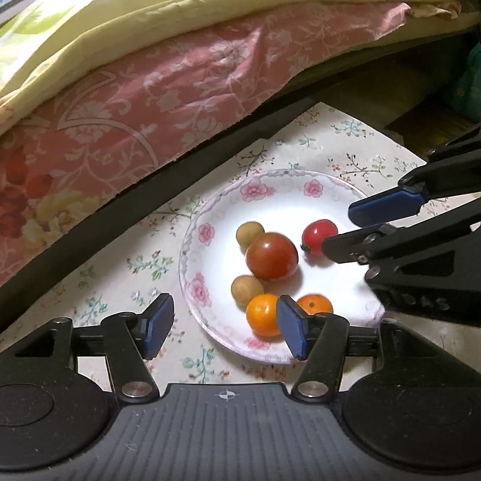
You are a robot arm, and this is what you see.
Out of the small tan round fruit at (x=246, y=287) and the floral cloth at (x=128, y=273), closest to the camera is the small tan round fruit.
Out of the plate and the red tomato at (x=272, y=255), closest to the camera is the red tomato.
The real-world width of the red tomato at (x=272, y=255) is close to 0.042 m.
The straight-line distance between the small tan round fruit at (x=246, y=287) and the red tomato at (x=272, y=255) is 0.032 m.
